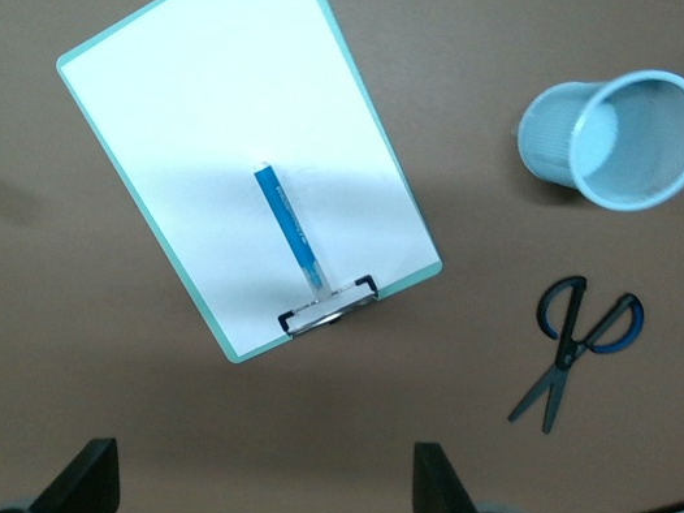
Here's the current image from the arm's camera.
(1) State the distance between the gripper fingertips and the marker at (290, 228).
[A] 14.7 cm [B] 7.5 cm [C] 28.9 cm
Solution: C
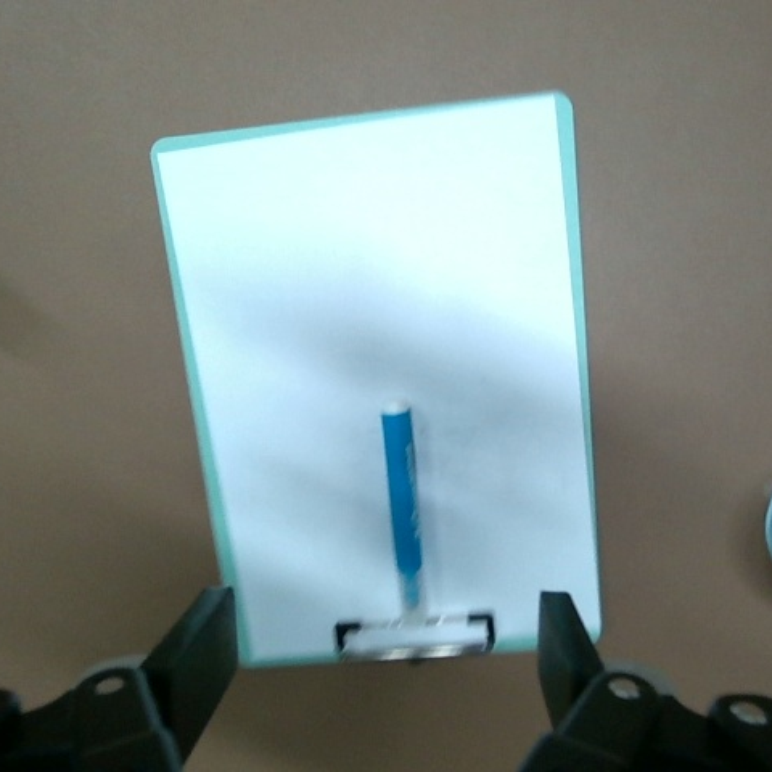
(2) State the distance between the gripper fingertips and the marker at (402, 509).
[A] 29.1 cm [B] 18.0 cm [C] 75.8 cm [D] 47.0 cm
Solution: B
